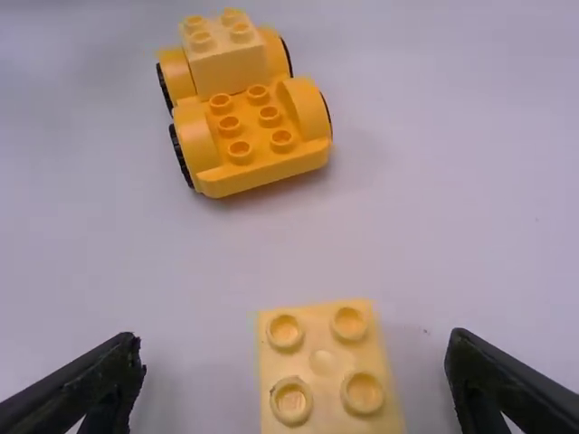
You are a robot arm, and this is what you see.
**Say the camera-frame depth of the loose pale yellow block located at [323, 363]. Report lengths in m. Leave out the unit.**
0.089

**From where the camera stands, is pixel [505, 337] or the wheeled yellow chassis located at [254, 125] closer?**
pixel [505, 337]

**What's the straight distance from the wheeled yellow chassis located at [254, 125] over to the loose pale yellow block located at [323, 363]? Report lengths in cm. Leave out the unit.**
9.5

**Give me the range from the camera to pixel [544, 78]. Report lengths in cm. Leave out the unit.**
18.8

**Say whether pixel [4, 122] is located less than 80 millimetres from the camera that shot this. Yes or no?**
no

